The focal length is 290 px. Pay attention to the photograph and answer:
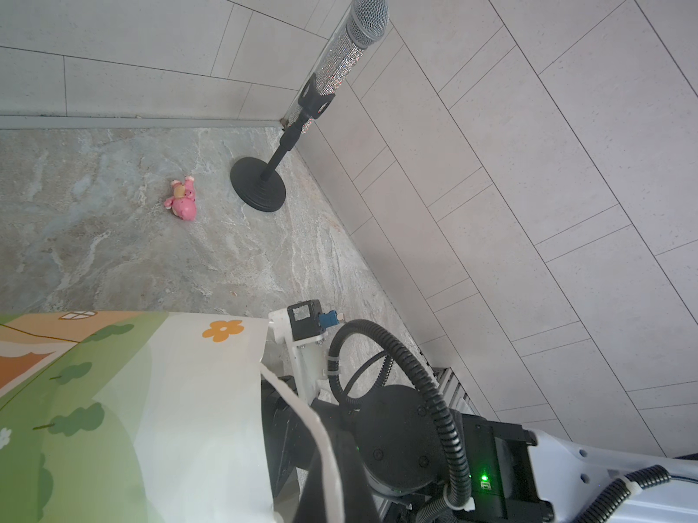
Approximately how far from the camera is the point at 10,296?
288 mm

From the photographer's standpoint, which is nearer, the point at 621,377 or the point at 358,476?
the point at 358,476

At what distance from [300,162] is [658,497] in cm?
73.6

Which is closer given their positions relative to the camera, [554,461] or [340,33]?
[554,461]

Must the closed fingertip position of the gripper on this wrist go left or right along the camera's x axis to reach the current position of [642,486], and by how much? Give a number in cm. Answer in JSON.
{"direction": "right", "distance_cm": 21.8}

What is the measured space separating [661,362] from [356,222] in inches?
25.66

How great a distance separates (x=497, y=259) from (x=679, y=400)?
37.9cm

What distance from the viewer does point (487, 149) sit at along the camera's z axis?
1.922 ft

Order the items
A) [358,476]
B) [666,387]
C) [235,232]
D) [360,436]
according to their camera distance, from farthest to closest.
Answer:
[666,387] → [235,232] → [360,436] → [358,476]

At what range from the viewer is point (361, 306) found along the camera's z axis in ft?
2.142

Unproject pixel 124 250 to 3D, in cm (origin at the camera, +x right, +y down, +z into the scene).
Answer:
(-30.5, -1.3, 38.1)

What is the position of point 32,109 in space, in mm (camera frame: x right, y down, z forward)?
(-436, -197, 390)

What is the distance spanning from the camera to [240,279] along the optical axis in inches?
18.74

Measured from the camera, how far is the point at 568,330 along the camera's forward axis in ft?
1.974

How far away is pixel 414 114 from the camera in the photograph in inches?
25.06

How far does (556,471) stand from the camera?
0.223 meters

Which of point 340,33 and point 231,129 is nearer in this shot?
point 340,33

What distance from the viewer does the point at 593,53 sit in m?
0.478

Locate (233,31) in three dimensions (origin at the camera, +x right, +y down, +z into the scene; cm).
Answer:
(-19.5, -35.9, 49.8)

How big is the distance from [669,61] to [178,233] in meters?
0.741

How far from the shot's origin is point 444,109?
1.981ft

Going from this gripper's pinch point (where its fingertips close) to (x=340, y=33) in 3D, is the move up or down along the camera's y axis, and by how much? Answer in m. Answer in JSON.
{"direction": "up", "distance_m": 0.344}

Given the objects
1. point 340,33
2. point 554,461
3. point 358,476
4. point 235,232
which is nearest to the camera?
point 358,476

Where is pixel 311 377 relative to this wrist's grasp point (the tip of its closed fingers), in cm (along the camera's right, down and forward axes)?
(-3.0, 4.6, 17.6)

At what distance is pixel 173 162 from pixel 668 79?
2.474ft

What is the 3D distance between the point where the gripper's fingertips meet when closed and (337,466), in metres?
0.019

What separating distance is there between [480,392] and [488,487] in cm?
60.5
